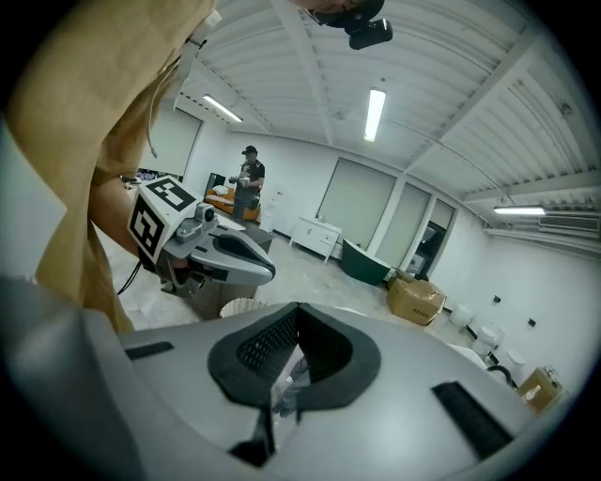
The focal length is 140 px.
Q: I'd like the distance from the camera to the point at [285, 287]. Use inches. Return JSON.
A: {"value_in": 70.2}
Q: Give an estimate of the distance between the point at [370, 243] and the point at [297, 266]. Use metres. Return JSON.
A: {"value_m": 2.052}
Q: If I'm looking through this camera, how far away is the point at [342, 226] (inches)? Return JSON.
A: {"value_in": 141.7}
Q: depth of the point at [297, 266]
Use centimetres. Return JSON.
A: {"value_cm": 252.1}
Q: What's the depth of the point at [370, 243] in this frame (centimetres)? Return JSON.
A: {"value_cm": 336.9}
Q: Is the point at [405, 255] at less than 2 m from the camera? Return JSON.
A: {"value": false}
